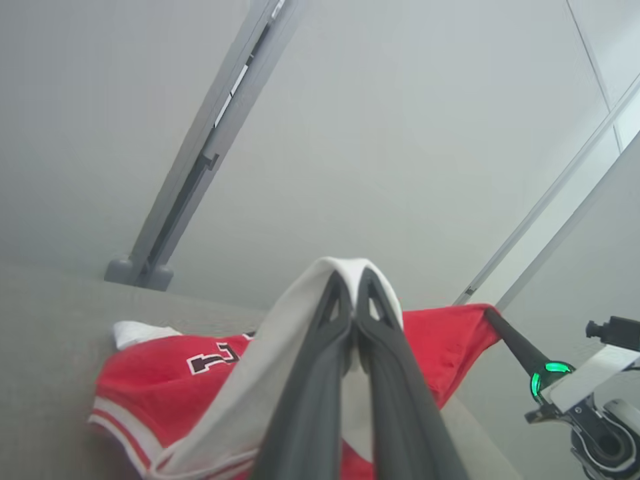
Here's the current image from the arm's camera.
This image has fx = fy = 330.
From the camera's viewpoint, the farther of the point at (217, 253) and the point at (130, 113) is the point at (217, 253).
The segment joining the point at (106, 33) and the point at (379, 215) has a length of 61.4 cm.
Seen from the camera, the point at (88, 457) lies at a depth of 22.9 cm.
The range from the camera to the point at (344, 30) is 59.5 cm.
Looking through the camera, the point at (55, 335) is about 30.6 cm away.
